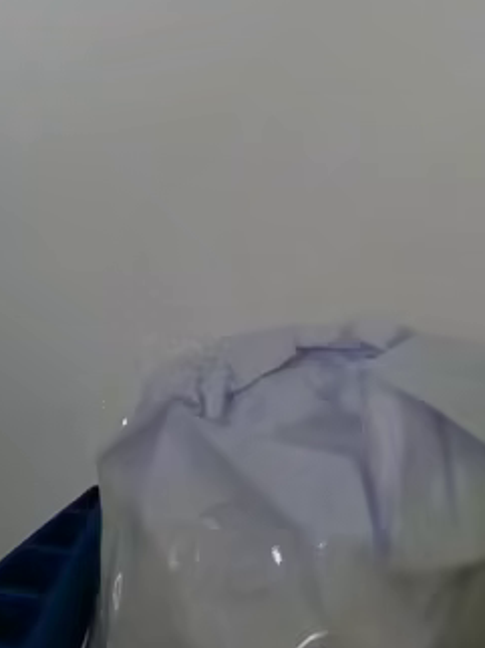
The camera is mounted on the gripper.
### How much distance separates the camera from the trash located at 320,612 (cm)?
8.8 cm

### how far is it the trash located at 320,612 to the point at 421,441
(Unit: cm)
2.3 cm

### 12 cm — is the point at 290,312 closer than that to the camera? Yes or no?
No

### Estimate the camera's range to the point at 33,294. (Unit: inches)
6.9 in

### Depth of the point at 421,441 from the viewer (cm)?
9.6 cm

